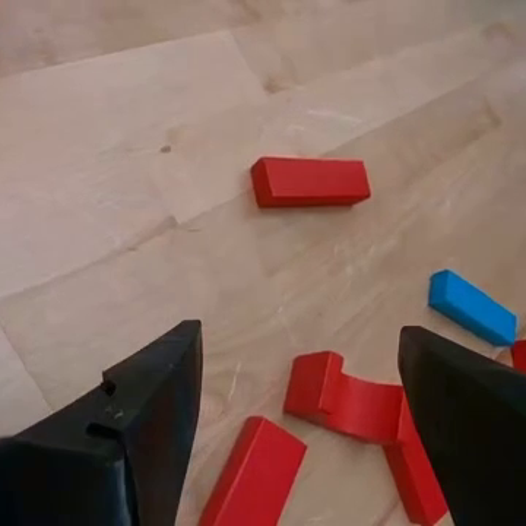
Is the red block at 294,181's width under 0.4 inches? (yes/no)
no
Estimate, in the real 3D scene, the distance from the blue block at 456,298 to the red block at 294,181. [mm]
141
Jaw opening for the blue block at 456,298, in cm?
2.7
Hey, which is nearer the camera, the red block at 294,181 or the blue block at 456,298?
red block
